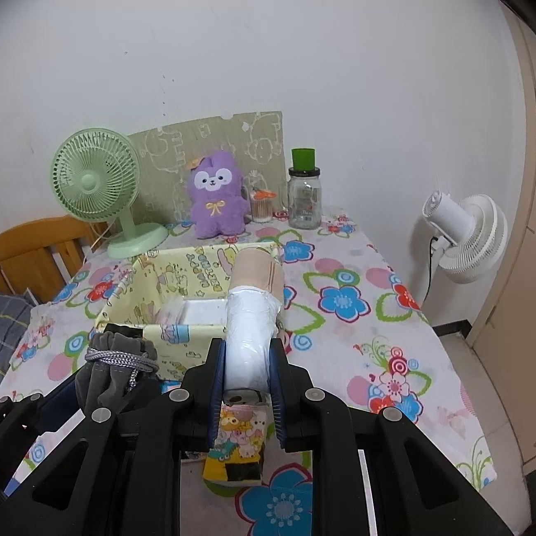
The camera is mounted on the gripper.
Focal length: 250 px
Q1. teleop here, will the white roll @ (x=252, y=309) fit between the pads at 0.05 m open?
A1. yes

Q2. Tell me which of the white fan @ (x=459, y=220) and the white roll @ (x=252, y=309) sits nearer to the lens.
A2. the white roll

